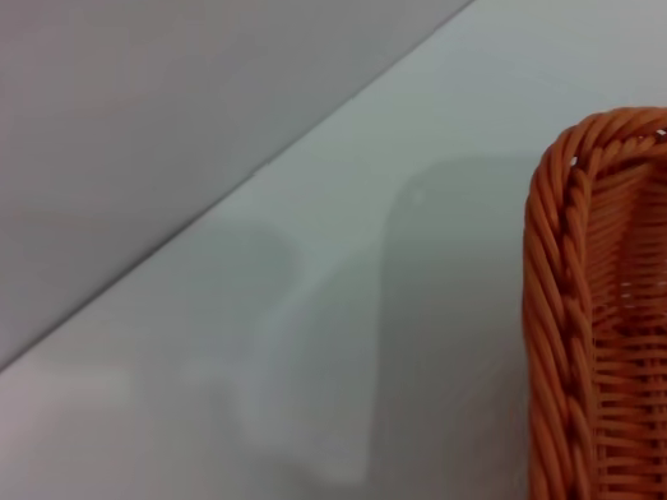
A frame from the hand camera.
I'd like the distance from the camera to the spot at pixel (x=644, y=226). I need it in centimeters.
26

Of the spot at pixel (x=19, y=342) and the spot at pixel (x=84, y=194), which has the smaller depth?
spot at pixel (x=84, y=194)

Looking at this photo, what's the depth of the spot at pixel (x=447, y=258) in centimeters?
29

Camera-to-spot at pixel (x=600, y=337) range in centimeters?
28

